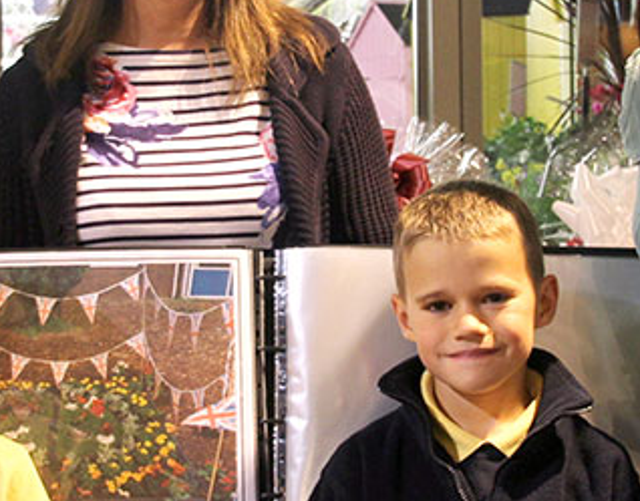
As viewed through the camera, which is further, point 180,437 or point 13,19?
point 13,19

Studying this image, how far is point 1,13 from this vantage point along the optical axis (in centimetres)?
306

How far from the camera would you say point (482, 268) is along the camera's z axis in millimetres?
1347

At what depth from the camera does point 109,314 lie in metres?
1.52

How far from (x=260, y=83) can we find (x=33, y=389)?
0.53 m

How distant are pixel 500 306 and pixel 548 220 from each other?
4.44ft

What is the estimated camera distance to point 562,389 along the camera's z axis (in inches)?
54.3

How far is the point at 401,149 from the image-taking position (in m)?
2.48

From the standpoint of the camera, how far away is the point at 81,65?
176cm

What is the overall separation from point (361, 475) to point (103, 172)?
58 centimetres

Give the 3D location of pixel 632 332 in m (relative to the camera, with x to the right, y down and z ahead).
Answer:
(0.40, 0.11, 1.60)

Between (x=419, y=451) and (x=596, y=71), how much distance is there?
2010mm

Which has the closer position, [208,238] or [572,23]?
[208,238]

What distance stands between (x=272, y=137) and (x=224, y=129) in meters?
0.07

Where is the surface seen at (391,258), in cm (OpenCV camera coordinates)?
(8, 1, 150)

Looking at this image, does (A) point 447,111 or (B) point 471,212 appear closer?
(B) point 471,212

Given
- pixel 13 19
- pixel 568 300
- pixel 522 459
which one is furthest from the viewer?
pixel 13 19

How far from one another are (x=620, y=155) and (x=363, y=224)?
952mm

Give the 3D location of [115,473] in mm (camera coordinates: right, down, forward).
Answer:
(-240, 263, 1486)

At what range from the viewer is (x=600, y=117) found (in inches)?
113

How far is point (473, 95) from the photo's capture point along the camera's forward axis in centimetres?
314

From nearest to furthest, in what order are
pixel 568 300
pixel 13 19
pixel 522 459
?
1. pixel 522 459
2. pixel 568 300
3. pixel 13 19

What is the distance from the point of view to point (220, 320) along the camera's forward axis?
1.51 m
